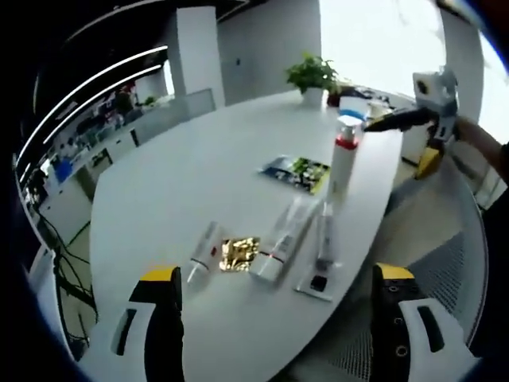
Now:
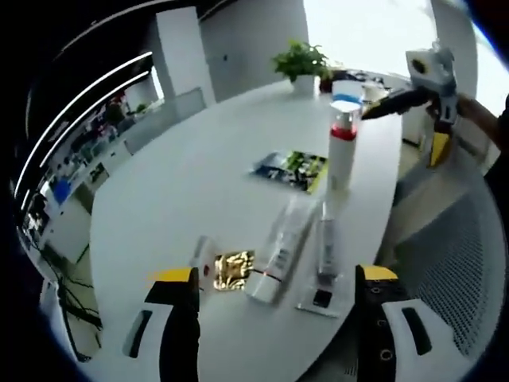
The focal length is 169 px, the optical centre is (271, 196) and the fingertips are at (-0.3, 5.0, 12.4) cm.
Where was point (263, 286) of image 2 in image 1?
[268, 267]
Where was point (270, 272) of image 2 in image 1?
[276, 254]
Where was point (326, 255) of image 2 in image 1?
[325, 245]
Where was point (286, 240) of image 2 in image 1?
[291, 229]
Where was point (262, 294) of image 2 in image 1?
[267, 273]
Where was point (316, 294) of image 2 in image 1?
[314, 278]
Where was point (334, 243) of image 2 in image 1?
[332, 238]
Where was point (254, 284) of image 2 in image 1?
[260, 265]
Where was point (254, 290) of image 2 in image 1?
[260, 269]
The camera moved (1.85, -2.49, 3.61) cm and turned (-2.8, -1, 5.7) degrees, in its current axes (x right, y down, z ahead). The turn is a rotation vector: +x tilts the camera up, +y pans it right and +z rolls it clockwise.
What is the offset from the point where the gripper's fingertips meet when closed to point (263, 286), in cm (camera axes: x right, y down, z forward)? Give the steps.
Match in image 1: (268, 267)
Lens distortion: too large to triangulate
Estimated depth ≈ 18.2 cm
Right of the camera ≈ -0.9 cm
Down from the camera ≈ 10.9 cm
From the fingertips = (right, down, depth) - fingertips = (-0.9, 10.9, 18.2) - (-0.3, 5.0, 12.4) = (-0.6, 5.9, 5.8) cm
Between the fingers? no
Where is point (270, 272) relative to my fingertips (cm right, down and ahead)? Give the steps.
Match in image 1: (276, 254)
Lens distortion: too large to triangulate
Estimated depth ≈ 19.3 cm
Right of the camera ≈ 0.0 cm
Down from the camera ≈ 9.4 cm
From the fingertips = (right, down, depth) - fingertips = (0.0, 9.4, 19.3) - (-0.3, 5.0, 12.4) = (0.3, 4.4, 6.9) cm
Between the fingers? no
